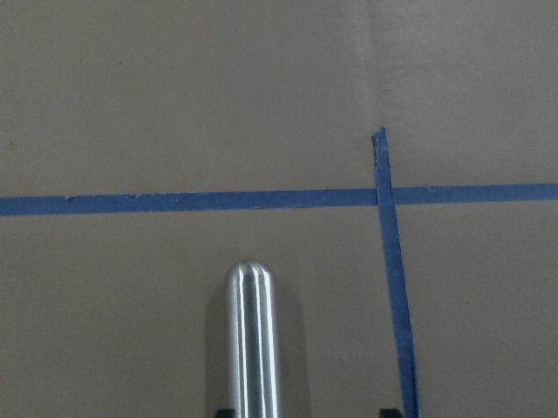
Prompt: If I'm looking through this camera, how far away is the surface at x=377, y=179? Report lengths in inches.
Response: 8.8 inches

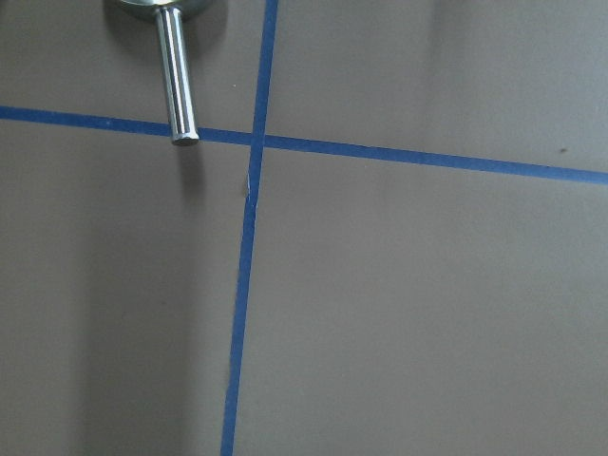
Prompt: If I'm looking through this camera, how far away is the surface at x=114, y=256? Report lengths in inches.
Response: 13.9 inches

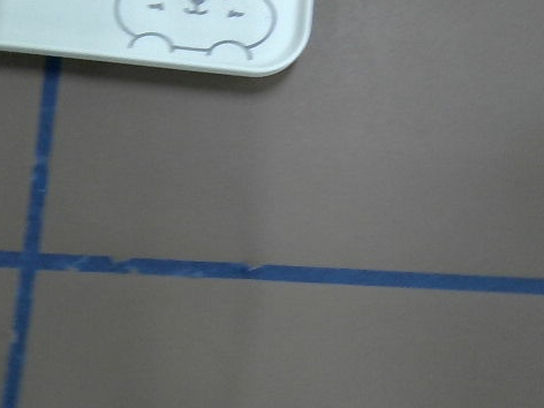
Prompt: If I'm looking through this camera, how far away is the surface at x=385, y=258? Report lengths in inches.
Response: 13.0 inches

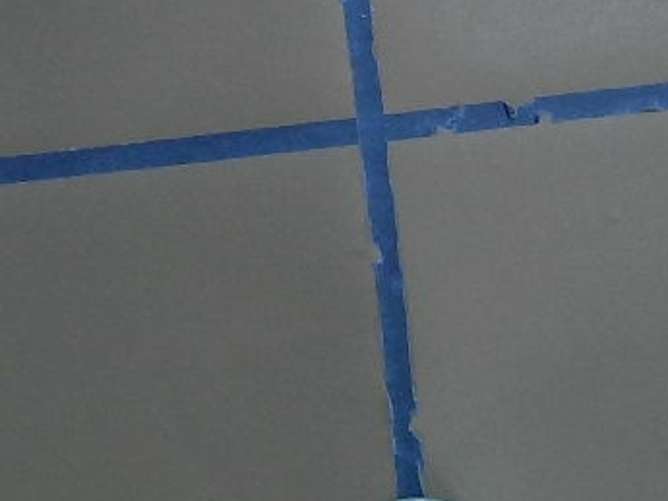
Prompt: If I'm looking through this camera, how far away is the surface at x=22, y=405? Report lengths in inches.
Response: 12.1 inches

